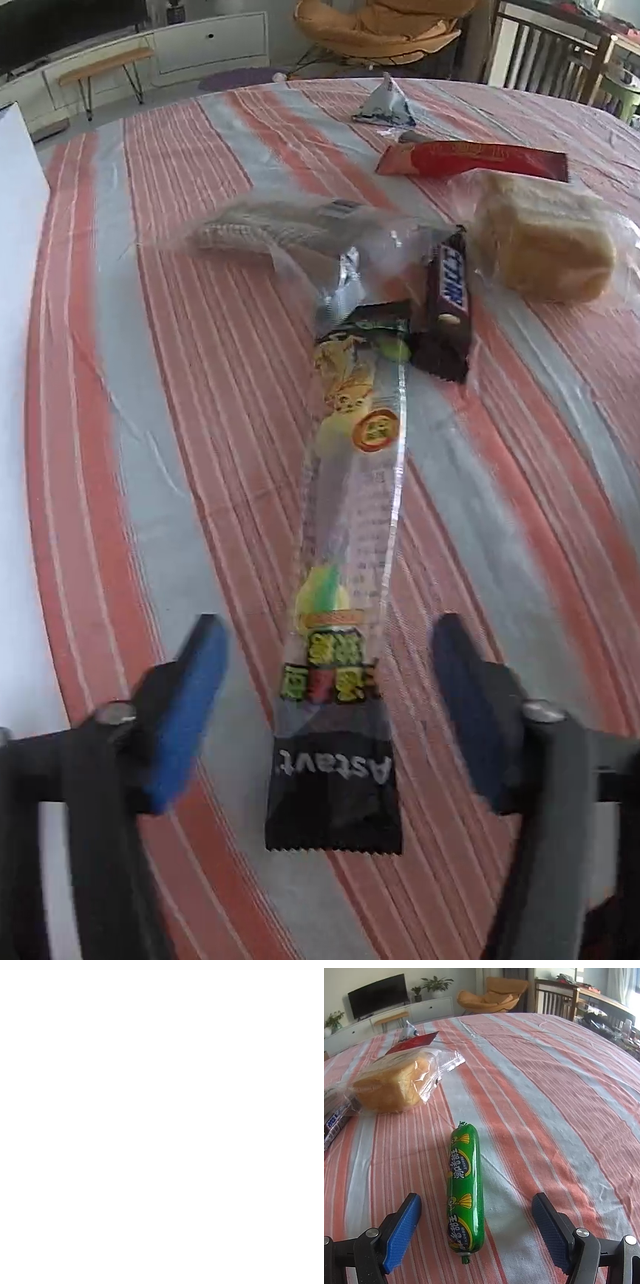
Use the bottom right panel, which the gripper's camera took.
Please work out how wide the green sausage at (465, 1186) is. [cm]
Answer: 2.2 cm.
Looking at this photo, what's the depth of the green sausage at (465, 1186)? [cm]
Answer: 10.8 cm.
